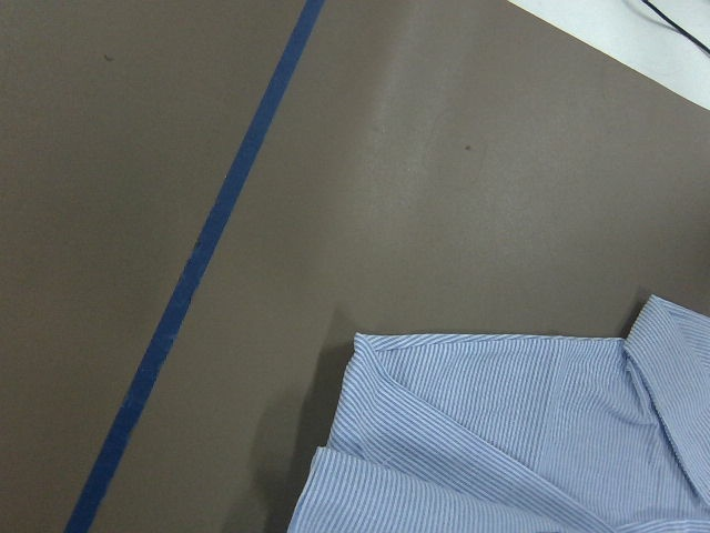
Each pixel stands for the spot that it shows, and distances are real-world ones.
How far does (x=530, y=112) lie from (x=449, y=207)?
3.65 inches

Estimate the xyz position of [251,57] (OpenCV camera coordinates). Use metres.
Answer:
(-0.060, -0.122, 0.297)

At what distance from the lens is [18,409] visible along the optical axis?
23.5 cm

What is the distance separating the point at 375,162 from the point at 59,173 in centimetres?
16.8

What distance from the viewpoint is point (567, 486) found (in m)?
0.295

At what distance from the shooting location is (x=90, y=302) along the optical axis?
25.1 centimetres

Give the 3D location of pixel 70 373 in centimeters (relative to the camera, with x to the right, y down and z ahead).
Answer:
(-13.5, 4.9, 24.3)

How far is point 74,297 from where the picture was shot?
0.250 metres

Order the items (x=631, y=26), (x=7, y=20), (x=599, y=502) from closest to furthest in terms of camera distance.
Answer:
(x=7, y=20)
(x=599, y=502)
(x=631, y=26)

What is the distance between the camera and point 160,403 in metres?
0.250

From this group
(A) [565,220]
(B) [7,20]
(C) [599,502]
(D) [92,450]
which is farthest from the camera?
(A) [565,220]

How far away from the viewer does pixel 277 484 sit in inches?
10.10

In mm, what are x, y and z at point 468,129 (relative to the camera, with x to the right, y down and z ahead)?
(71, -88, 326)

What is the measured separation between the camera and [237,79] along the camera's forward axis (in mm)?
293

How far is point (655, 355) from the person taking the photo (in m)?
0.321

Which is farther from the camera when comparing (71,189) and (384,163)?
(384,163)

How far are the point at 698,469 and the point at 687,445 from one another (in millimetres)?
15

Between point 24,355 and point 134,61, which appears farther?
point 134,61

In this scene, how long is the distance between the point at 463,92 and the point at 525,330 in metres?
0.154

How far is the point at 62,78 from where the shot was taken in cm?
26.8

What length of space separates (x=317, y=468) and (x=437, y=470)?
0.075 metres

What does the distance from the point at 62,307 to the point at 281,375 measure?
11.0 cm

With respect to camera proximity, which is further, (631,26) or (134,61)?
(631,26)
